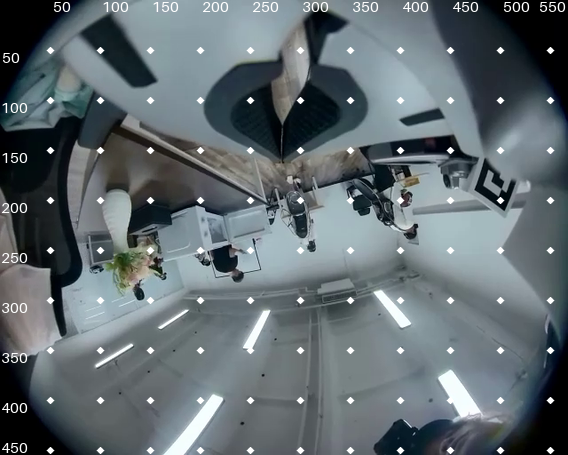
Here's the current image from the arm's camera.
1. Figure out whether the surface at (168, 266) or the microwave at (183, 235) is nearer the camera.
Looks like the microwave at (183, 235).
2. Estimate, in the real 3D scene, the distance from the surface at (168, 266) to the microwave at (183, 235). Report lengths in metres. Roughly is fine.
They're about 5.7 meters apart.
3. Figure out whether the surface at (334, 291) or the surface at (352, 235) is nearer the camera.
I'd say the surface at (334, 291).
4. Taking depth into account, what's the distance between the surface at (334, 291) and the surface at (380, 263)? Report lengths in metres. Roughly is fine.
Roughly 1.9 meters.
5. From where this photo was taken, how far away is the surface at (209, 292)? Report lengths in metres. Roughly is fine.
I'd estimate 4.7 meters.
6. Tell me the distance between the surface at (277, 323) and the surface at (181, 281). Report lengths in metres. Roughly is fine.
Approximately 4.3 meters.
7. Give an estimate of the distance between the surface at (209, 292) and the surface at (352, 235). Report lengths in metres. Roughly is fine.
Somewhere around 5.7 meters.
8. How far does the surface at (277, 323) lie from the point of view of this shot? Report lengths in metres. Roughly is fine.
That's 3.6 meters.
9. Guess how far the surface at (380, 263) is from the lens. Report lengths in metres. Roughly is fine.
I'd estimate 3.6 meters.
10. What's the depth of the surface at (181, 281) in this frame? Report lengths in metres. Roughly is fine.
The camera is 4.8 meters from the surface at (181, 281).
